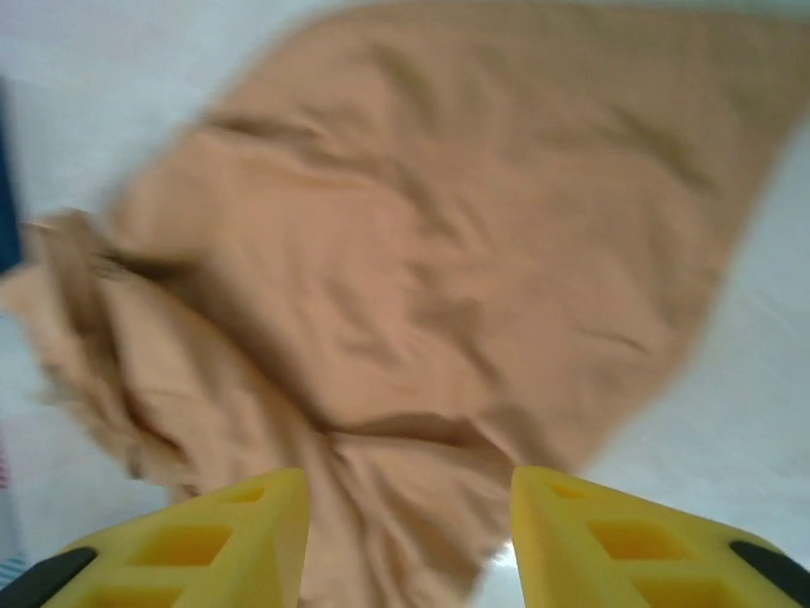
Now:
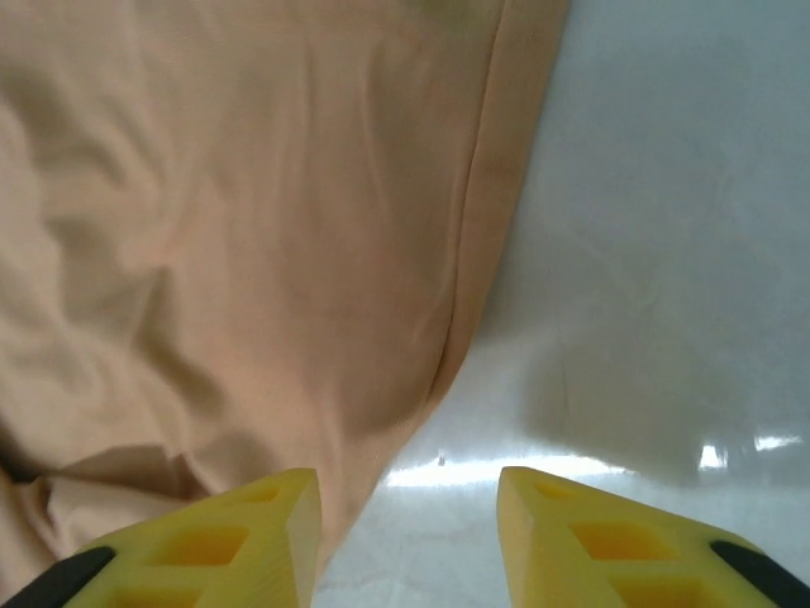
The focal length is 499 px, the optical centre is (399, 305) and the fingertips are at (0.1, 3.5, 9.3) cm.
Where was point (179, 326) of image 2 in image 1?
[483, 334]
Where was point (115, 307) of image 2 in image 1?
[445, 318]
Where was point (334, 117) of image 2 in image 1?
[616, 226]
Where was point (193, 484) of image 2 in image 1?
[475, 436]
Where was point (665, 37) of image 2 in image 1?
out of view
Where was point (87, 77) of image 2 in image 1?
[455, 188]
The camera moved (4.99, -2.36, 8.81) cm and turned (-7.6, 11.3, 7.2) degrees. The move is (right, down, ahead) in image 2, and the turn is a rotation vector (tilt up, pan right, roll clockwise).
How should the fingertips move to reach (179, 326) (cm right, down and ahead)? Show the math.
Same point in image 1: (483, 334)
Lens distortion: small
Without the rotation = (483, 334) rotated by (7.6, -11.3, -7.2) degrees = (383, 263)
Disparity in x = 383 - 179 = 204 px
Pixels from centre = 383 - 399 = -16 px
Depth = (focal length * move right - pixels from centre * move ahead) / disparity = (499 * 4.99 - (-16) * 8.81) / 204 = (2490.01 - (-140.96)) / 204 = 2630.97 / 204 = 12.9 cm
Right of the camera = (x - centre x) * depth / focal length = (179 - 399) * 12.9 / 499 = -5.7 cm
Down from the camera = (y - centre y) * depth / focal length = (326 - 305) * 12.9 / 499 = 0.5 cm
From the fingertips = (right, down, depth) - fingertips = (-5.7, 0.5, 12.9) - (0.1, 3.5, 9.3) = (-5.8, -3.0, 3.6) cm
Between the fingers? no
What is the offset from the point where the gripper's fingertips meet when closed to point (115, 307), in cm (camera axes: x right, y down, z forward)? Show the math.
Same point in image 1: (445, 318)
Lens distortion: small
Without the rotation = (445, 318) rotated by (7.6, -11.3, -7.2) degrees = (343, 252)
Disparity in x = 343 - 115 = 228 px
Pixels from centre = 343 - 399 = -56 px
Depth = (focal length * move right - pixels from centre * move ahead) / disparity = (499 * 4.99 - (-56) * 8.81) / 228 = (2490.01 - (-493.36)) / 228 = 2983.37 / 228 = 13.1 cm
Right of the camera = (x - centre x) * depth / focal length = (115 - 399) * 13.1 / 499 = -7.5 cm
Down from the camera = (y - centre y) * depth / focal length = (307 - 305) * 13.1 / 499 = 0.1 cm
From the fingertips = (right, down, depth) - fingertips = (-7.5, 0.1, 13.1) - (0.1, 3.5, 9.3) = (-7.6, -3.4, 3.8) cm
Between the fingers? no
